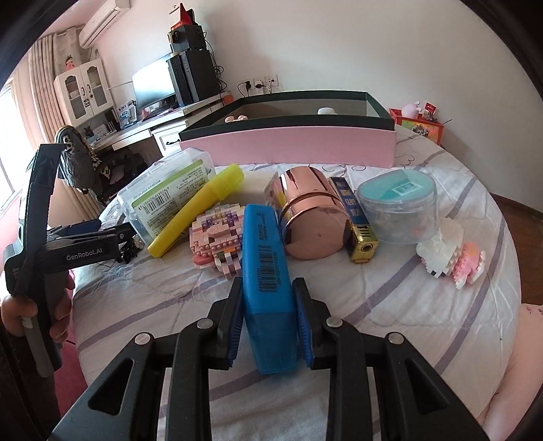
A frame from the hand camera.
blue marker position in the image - 266,264
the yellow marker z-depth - 0.158 m
